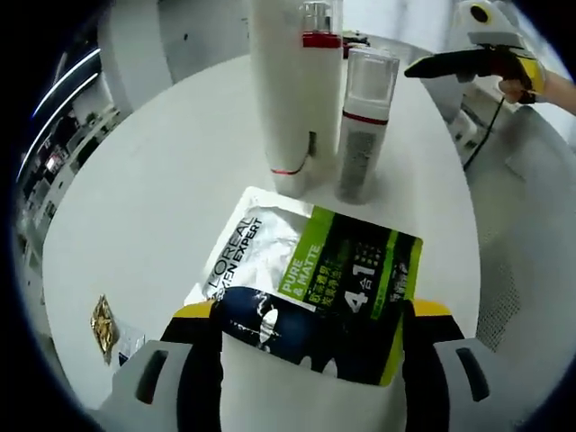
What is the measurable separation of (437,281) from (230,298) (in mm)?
160

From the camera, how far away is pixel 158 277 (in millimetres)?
126

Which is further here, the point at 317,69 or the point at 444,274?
the point at 444,274

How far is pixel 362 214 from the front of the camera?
0.158 meters

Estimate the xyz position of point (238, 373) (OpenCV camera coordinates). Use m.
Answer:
(-0.047, 0.103, 0.091)

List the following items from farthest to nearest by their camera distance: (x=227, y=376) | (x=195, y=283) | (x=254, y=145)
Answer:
(x=254, y=145)
(x=195, y=283)
(x=227, y=376)

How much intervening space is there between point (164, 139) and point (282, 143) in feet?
0.987

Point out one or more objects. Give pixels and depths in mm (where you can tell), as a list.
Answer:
- small gold foil wrapper (103,325)
- clear-capped foam bottle (363,121)
- round white table (135,207)
- red-collared pump bottle (320,73): 104 mm
- tall white tube (281,90): 86 mm

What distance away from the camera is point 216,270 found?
5.12 inches

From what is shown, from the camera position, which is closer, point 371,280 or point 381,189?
point 371,280

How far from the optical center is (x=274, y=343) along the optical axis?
10.3cm

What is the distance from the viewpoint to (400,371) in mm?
89

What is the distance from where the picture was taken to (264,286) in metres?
0.123

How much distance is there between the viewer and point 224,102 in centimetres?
31.5

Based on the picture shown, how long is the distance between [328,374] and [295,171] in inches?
5.72

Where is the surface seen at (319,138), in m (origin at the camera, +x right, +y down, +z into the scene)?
(0.011, -0.073, 0.156)

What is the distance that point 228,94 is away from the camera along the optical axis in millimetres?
344

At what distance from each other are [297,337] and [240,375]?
5.1 cm
